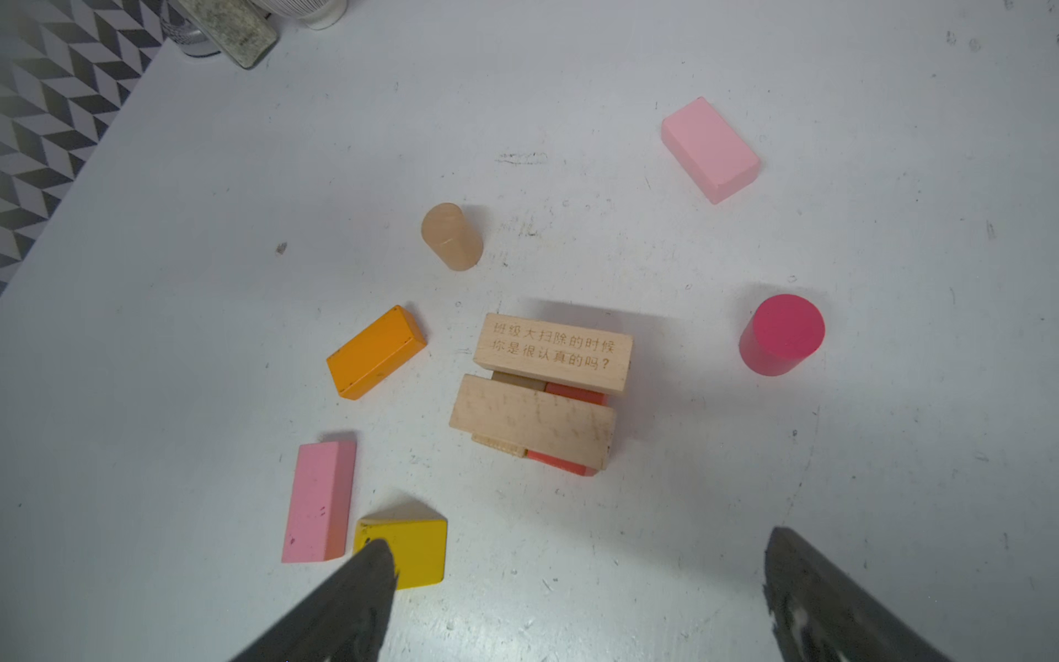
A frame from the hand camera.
The orange block at pixel <376, 351> stays put; if you carried the tower there, would you move it right or left across the image?
Left
Does the orange block at pixel <376, 351> have a width larger than 16mm?
Yes
